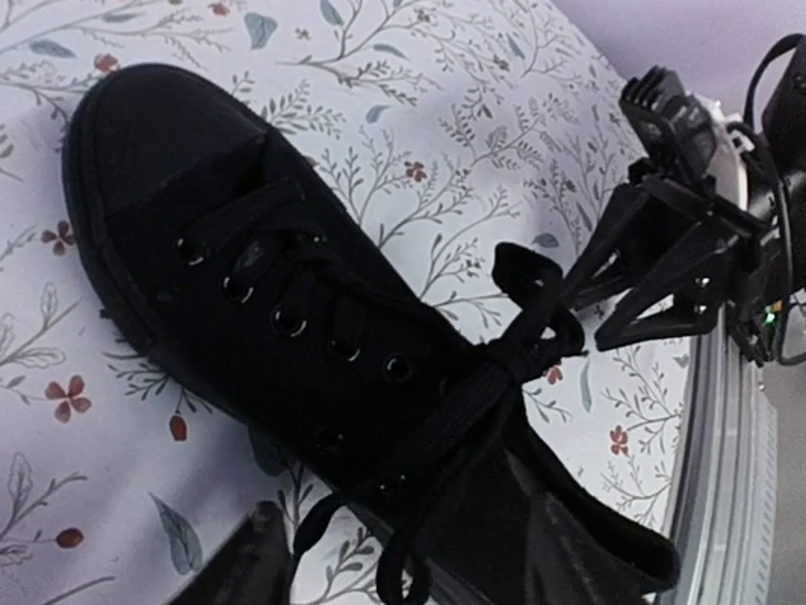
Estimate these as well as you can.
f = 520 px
fingertip-to-knot @ [511, 356] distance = 5.9 centimeters.
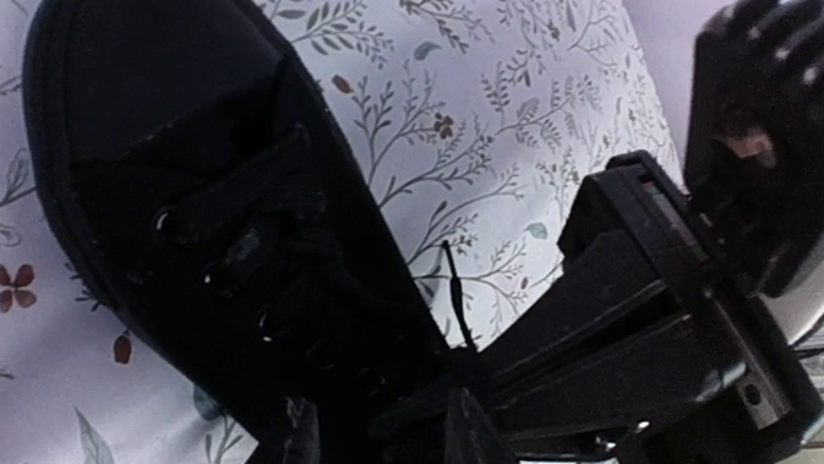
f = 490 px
fingertip-to-shoe @ [169, 116] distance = 7.8 centimeters.
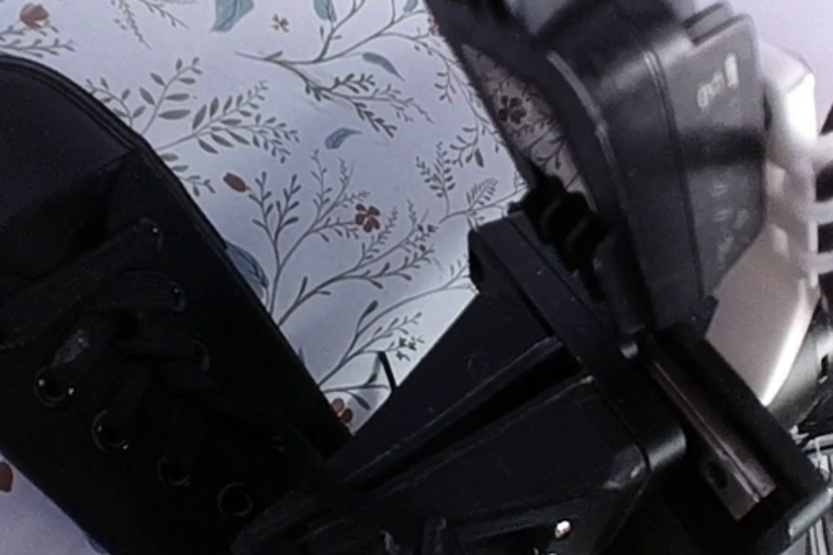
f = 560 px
fingertip-to-shoe @ [45, 259] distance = 9.9 centimeters.
